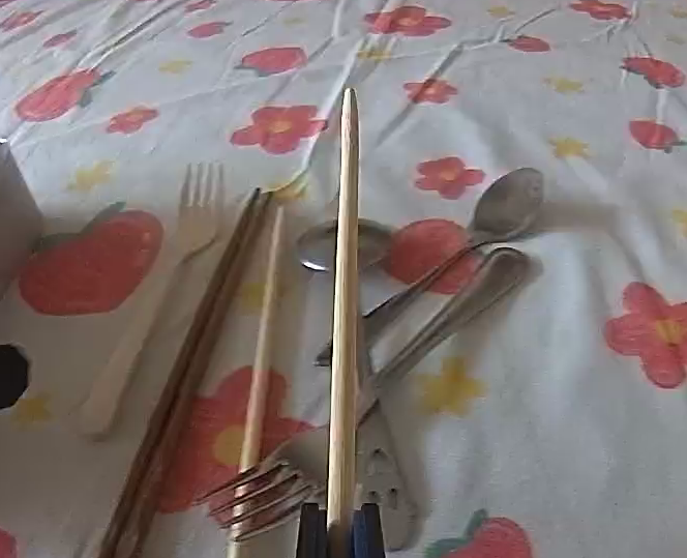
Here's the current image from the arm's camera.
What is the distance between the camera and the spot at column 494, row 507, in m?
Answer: 0.198
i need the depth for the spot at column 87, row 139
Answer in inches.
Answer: 15.6
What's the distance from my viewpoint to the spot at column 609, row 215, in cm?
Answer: 29.9
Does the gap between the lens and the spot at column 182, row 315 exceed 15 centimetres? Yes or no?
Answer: Yes.
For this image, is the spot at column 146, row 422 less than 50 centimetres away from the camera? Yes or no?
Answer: Yes.
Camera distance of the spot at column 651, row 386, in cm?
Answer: 22.6
